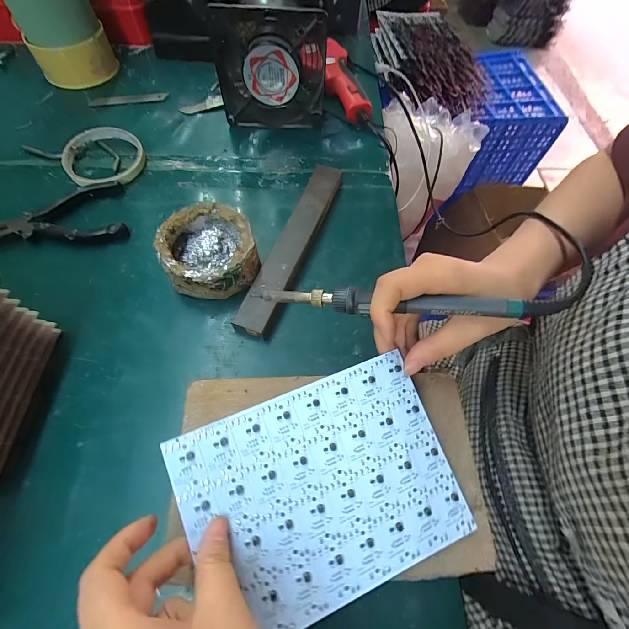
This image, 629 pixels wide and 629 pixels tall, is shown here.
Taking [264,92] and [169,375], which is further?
[264,92]

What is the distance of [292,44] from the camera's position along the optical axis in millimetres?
350

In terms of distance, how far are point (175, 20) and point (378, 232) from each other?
0.406m

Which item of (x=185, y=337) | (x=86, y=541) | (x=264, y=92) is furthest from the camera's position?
(x=264, y=92)

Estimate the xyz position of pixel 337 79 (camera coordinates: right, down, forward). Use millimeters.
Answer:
(30, -304, 429)

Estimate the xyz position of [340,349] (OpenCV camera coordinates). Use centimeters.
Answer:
(2.3, 3.0, 29.2)

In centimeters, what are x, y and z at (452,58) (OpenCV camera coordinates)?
(35.9, -66.8, 86.4)

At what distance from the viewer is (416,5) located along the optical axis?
1.155 m

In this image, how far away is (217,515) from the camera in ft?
0.652

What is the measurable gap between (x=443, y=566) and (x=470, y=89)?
1.032 metres

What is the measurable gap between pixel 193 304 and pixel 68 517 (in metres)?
0.178

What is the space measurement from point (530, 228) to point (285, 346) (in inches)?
9.32

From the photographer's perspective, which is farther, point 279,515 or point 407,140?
point 407,140

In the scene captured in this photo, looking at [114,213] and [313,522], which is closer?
[313,522]

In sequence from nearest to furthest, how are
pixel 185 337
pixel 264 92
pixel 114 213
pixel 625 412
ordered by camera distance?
pixel 625 412
pixel 185 337
pixel 114 213
pixel 264 92

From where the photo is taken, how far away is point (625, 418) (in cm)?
15.2

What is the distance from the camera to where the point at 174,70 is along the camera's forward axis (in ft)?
1.553

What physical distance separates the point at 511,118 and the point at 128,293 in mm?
1164

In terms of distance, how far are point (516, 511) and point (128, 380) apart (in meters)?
0.323

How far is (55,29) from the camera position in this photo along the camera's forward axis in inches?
15.51

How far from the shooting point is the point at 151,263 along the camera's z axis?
32.5cm

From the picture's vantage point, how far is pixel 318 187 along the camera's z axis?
1.179 feet

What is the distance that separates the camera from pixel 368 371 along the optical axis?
0.768ft
